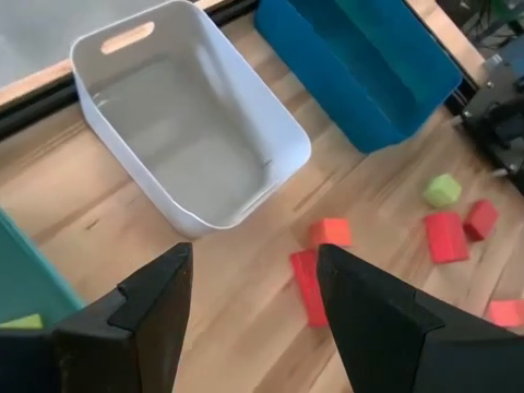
what length is the small deep red block at <443, 233>
Give it in mm.
=> 61 mm.
From the small deep red block at <443, 233>, how far is the orange-red block at <512, 312> (mm)?
=> 131 mm.
Depth estimate for the orange-red block at <512, 312>, please. Give it in mm.
=> 435 mm.
